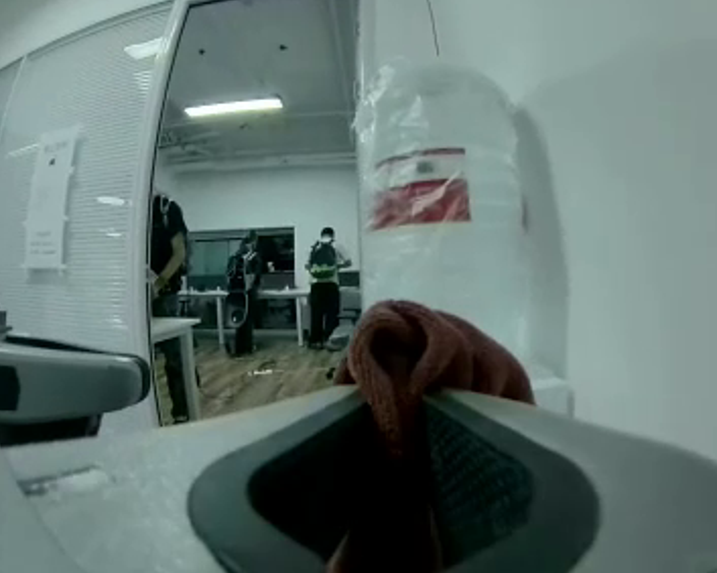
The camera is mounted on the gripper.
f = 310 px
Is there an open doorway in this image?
yes

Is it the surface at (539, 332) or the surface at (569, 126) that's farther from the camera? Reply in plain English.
I think the surface at (539, 332).

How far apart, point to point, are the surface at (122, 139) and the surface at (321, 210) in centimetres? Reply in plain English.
About 285.3 centimeters, straight-line.

